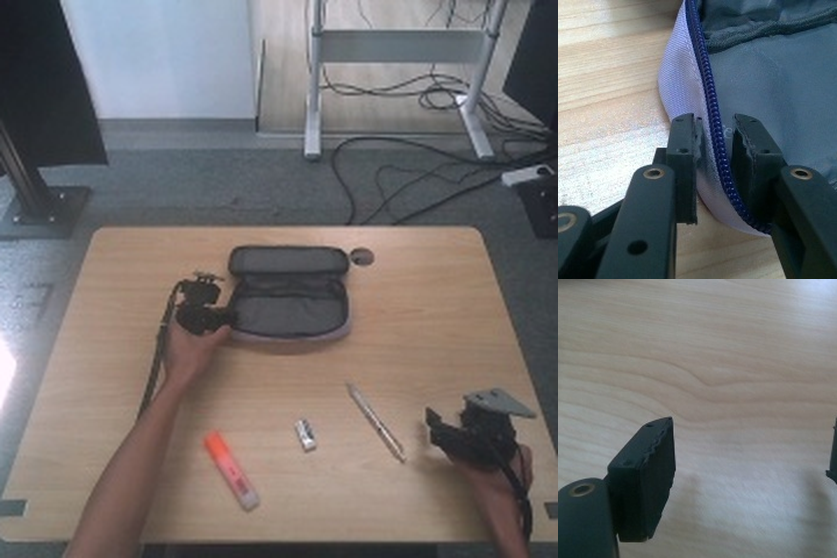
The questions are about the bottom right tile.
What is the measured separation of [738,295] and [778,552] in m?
0.172

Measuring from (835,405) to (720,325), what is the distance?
0.092 m

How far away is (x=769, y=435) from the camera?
127 mm

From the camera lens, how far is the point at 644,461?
0.072 metres

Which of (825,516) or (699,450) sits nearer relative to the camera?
(825,516)

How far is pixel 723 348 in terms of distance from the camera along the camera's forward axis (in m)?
0.163

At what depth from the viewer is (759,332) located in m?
0.167

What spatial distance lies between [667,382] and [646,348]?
34mm

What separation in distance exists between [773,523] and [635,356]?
0.125 metres

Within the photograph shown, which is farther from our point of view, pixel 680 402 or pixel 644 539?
pixel 680 402

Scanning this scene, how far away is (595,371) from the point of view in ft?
0.544

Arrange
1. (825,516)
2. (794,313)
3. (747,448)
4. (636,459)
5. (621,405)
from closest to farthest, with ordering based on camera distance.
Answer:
(636,459) → (825,516) → (747,448) → (621,405) → (794,313)

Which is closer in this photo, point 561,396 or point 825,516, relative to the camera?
point 825,516

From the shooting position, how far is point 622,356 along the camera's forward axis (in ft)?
0.557

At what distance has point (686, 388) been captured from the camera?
14.9cm

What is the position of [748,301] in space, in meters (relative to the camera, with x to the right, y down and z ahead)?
(0.037, -0.085, 0.187)

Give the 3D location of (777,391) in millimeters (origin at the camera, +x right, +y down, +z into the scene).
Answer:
(44, -15, 140)

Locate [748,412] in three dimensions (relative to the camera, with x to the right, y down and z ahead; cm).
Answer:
(2.7, -0.3, 13.5)

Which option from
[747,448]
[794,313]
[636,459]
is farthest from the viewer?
[794,313]

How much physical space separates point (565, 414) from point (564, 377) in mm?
29

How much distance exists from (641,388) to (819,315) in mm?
127

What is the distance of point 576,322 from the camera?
0.641ft

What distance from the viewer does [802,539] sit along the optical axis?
0.101 metres
